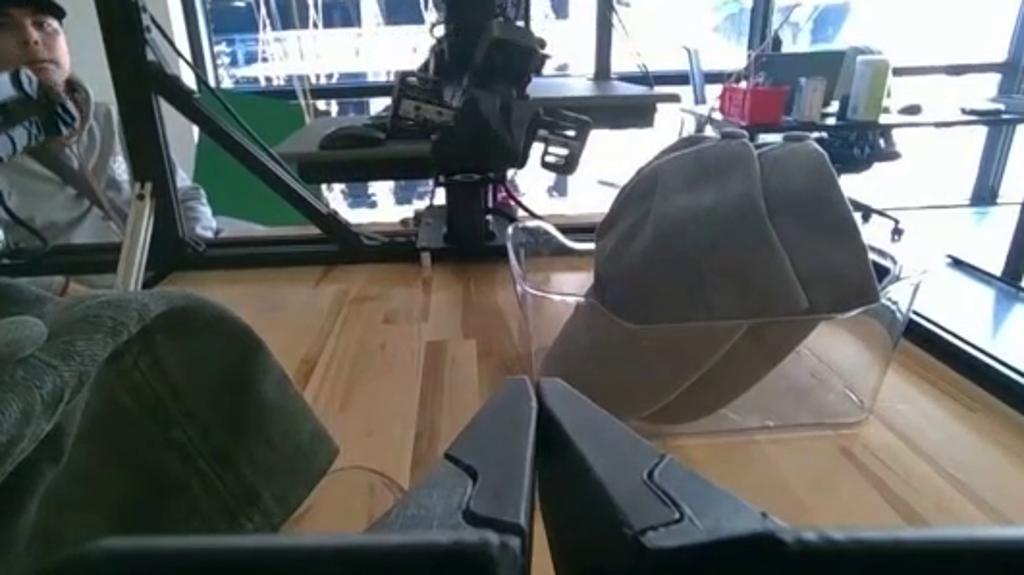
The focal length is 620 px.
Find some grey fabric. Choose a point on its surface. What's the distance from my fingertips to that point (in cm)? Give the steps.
Where the fingertips would meet: at (537, 399), depth ~ 10.9 cm
Grey fabric: at (729, 246), depth ~ 35.5 cm
Forward = object depth - fingertip depth = 35.5 - 10.9 = 24.6 cm
Right of the fingertips ~ 13.4 cm
Down from the fingertips ~ -4.5 cm
Straight-line distance = sqrt(forward**2 + right**2 + down**2) = sqrt(24.6**2 + 13.4**2 + (-4.5)**2) = 28.4 cm
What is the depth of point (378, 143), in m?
1.28
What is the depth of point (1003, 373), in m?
0.44
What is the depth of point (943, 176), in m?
3.36
